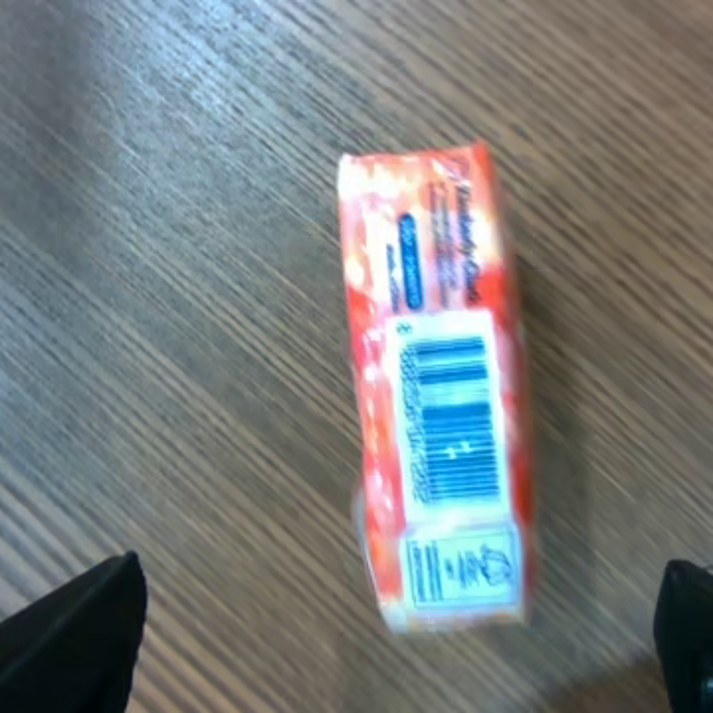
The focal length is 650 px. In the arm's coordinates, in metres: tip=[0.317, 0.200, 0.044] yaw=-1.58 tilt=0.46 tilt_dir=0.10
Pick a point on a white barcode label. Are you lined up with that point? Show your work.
White barcode label: pixel (442, 357)
Spot straight below the gripper: (399, 582)
Offset right in the picture ≈ 0.007 m
Offset up in the picture ≈ 0.034 m
Picture right, in the arm's axes = (cos(yaw), sin(yaw)) = (cos(-1.58), sin(-1.58)) = (-0.009, -1.000)
Picture up, in the arm's axes = (-sin(yaw), cos(yaw)) = (1.000, -0.009)
Move = offset right × picture right + offset up × picture up = 0.007 × (-0.009, -1.000) + 0.034 × (1.000, -0.009) = (0.034, -0.007) m
Goal = tip + move = (0.317, 0.200) + (0.034, -0.007) = (0.351, 0.193) m
Length of the move = √(0.034² + (-0.007)²) = 0.035 m
Lined up (within 0.02 m)? 0.035 ≥ 0.02, so no
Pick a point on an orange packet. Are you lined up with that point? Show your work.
Orange packet: pixel (442, 513)
Spot straight below the gripper: (399, 582)
Offset right in the picture ≈ 0.006 m
Offset up in the picture ≈ 0.011 m
Picture right, in the arm's axes = (cos(yaw), sin(yaw)) = (cos(-1.58), sin(-1.58)) = (-0.009, -1.000)
Picture up, in the arm's axes = (-sin(yaw), cos(yaw)) = (1.000, -0.009)
Move = offset right × picture right + offset up × picture up = 0.006 × (-0.009, -1.000) + 0.011 × (1.000, -0.009) = (0.011, -0.006) m
Goal = tip + move = (0.317, 0.200) + (0.011, -0.006) = (0.328, 0.194) m
Length of the move = √(0.011² + (-0.006)²) = 0.013 m
Lined up (within 0.02 m)? 0.013 < 0.02, so yes
